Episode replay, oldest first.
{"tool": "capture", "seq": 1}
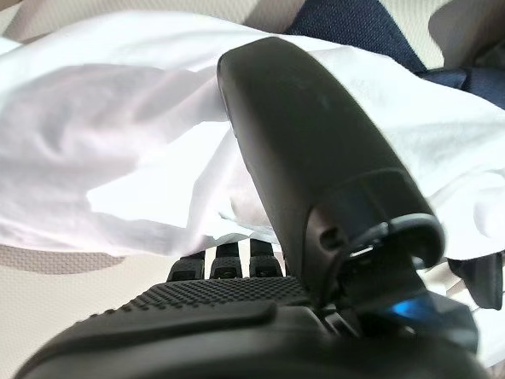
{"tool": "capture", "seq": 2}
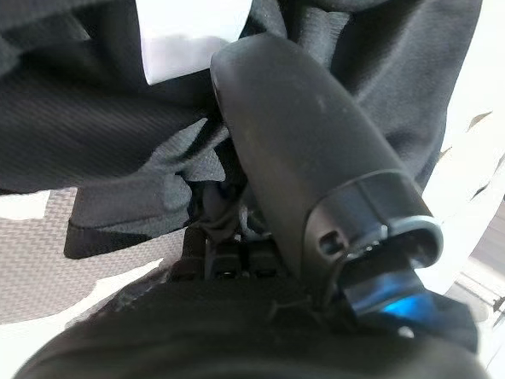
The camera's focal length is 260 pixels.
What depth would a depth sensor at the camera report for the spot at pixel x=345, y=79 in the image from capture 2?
11.9cm
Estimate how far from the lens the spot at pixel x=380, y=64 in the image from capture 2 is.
11.6cm
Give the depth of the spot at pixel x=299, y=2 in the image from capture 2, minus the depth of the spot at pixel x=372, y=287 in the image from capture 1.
4.8cm
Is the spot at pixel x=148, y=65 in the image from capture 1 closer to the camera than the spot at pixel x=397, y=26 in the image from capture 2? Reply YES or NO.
NO
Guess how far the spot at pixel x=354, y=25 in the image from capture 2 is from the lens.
11.6cm
